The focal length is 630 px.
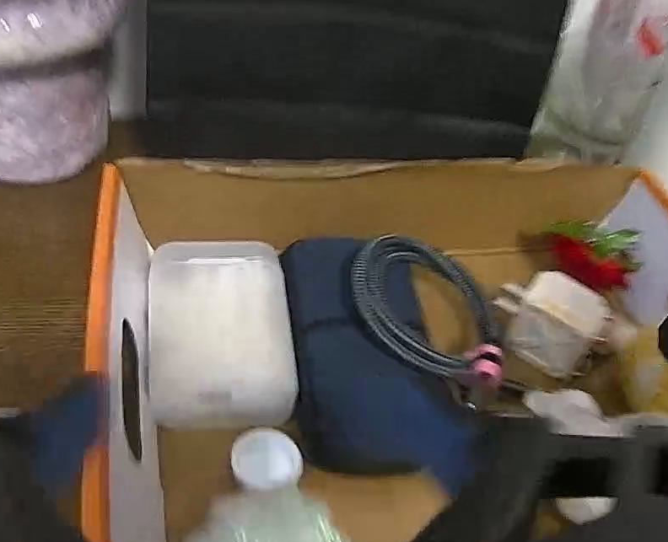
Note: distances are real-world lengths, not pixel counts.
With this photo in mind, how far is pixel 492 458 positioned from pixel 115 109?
0.432 metres

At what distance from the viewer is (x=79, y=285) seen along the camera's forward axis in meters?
0.327

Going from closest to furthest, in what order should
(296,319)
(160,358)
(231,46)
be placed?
(160,358) < (296,319) < (231,46)

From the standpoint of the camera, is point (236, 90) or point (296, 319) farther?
point (236, 90)

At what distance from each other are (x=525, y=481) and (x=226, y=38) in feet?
1.038

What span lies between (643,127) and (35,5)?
0.427 metres

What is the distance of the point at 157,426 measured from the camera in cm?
26.8

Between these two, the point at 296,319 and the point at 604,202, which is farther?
the point at 604,202

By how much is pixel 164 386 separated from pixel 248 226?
0.358ft

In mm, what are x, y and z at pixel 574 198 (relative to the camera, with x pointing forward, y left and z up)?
(375, -152, 43)

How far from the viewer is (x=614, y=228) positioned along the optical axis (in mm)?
392

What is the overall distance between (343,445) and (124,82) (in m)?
0.317

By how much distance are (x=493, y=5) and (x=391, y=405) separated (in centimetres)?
23.6

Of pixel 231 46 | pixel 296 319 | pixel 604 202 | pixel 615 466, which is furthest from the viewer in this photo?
pixel 604 202

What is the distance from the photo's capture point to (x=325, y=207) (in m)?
0.339

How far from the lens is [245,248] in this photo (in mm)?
306

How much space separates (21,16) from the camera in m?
0.294

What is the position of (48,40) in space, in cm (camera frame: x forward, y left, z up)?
(31.0, 15.8, 12.9)

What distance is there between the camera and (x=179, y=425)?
267mm

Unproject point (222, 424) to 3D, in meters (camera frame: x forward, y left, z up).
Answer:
(0.272, 0.048, -0.069)

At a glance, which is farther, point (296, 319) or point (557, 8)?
point (557, 8)

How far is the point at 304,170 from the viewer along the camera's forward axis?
1.056 ft

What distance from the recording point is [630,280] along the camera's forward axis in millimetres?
378
